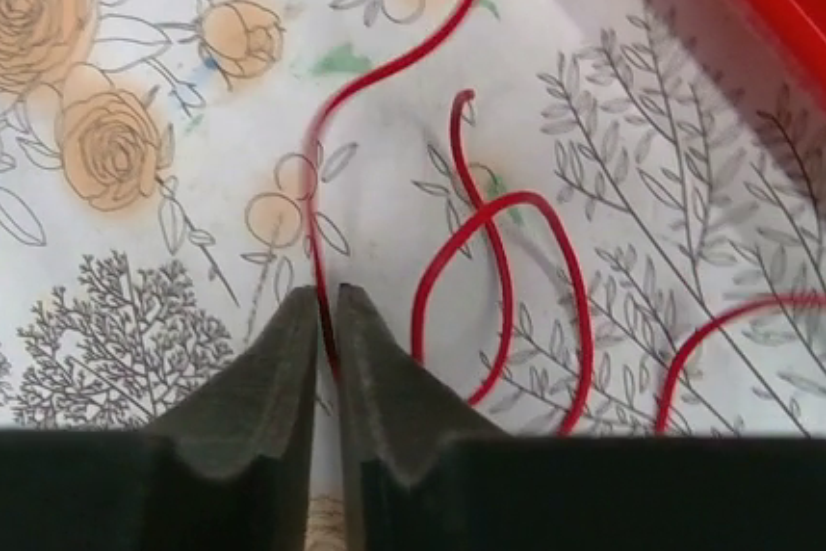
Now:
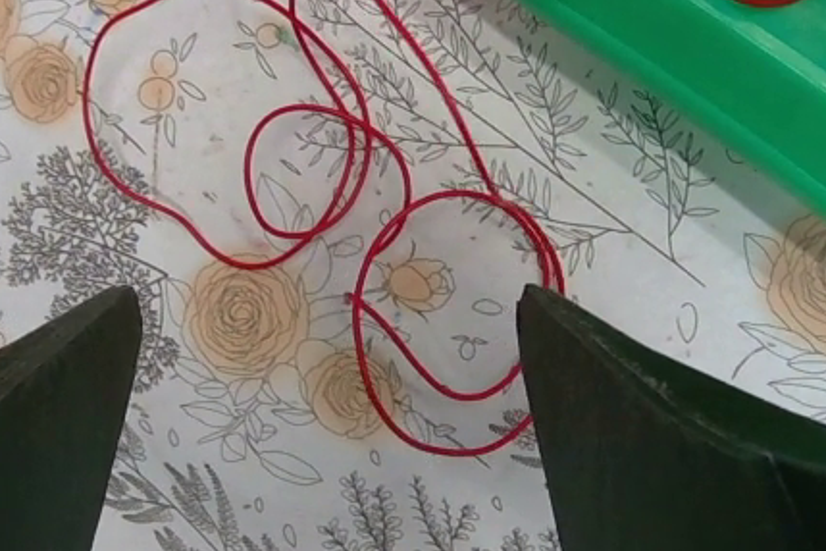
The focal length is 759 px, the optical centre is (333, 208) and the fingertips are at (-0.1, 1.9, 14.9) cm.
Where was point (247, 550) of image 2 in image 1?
out of view
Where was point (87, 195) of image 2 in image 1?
[142, 336]
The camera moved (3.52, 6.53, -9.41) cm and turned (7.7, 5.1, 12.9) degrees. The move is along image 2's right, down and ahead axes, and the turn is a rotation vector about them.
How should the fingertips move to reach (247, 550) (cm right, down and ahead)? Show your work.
Match in image 1: out of view, so can't triangulate
Depth ~ 23.6 cm
Right of the camera = (x - centre x) * depth / focal length = (247 - 333) * 23.6 / 759 = -2.7 cm
Down from the camera = (y - centre y) * depth / focal length = (550 - 208) * 23.6 / 759 = 10.6 cm
Offset = (right, down, depth) - fingertips = (-2.7, 10.6, 23.6) - (-0.1, 1.9, 14.9) = (-2.6, 8.7, 8.7) cm
Between the fingers? no
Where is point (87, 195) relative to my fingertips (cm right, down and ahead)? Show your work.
Match in image 1: (142, 336)
Lens distortion: small
Without the rotation = (142, 336) rotated by (-7.7, -5.1, -12.9) degrees = (108, 498)
Disparity in y = 498 - 195 = 303 px
Pixels from centre = 498 - 208 = 290 px
Depth = (focal length * move down - pixels from centre * move ahead) / disparity = (759 * 6.53 - 290 * (-9.41)) / 303 = (4956.27 - (-2728.9)) / 303 = 7685.17 / 303 = 25.4 cm
Right of the camera = (x - centre x) * depth / focal length = (87 - 333) * 25.4 / 759 = -8.2 cm
Down from the camera = (y - centre y) * depth / focal length = (195 - 208) * 25.4 / 759 = -0.4 cm
Offset = (right, down, depth) - fingertips = (-8.2, -0.4, 25.4) - (-0.1, 1.9, 14.9) = (-8.1, -2.3, 10.5) cm
Between the fingers? no
